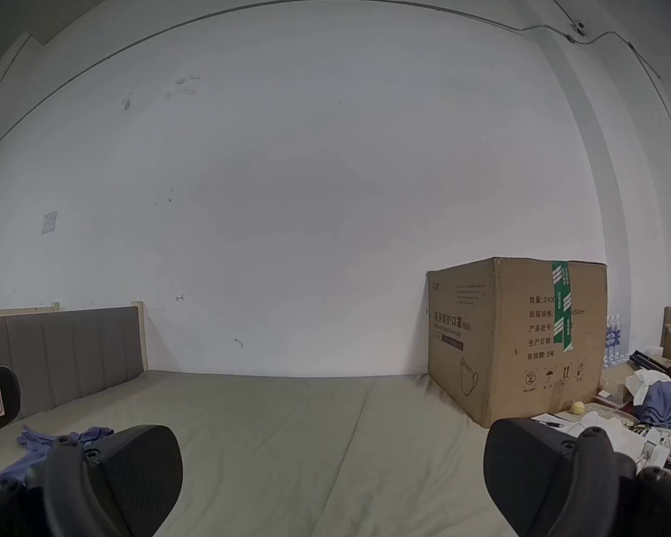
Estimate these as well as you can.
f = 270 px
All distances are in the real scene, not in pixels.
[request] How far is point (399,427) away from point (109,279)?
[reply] about 173cm
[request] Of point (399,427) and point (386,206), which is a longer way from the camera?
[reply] point (386,206)
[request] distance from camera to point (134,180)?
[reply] about 133cm
